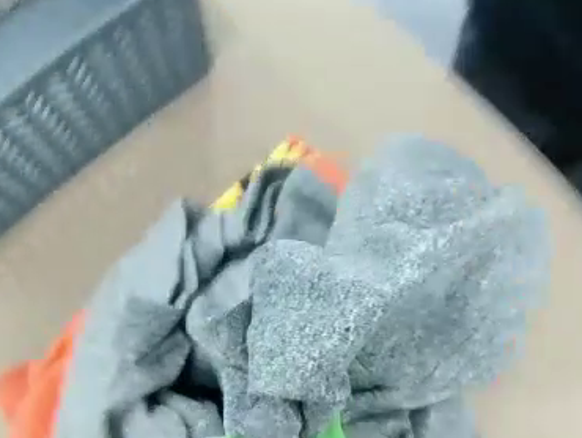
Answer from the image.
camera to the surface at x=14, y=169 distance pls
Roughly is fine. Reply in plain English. Measured from the camera, the surface at x=14, y=169 is 38 centimetres away.
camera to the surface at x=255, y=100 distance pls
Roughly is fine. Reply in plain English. Measured from the camera, the surface at x=255, y=100 is 45 centimetres away.
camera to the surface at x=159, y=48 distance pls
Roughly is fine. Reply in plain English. Measured from the camera, the surface at x=159, y=48 is 39 centimetres away.
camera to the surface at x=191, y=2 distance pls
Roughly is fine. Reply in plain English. Measured from the camera, the surface at x=191, y=2 is 37 centimetres away.
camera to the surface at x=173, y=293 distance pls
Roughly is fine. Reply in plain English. Measured from the camera, the surface at x=173, y=293 is 30 centimetres away.
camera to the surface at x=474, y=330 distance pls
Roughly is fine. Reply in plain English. Measured from the camera, the surface at x=474, y=330 is 14 centimetres away.
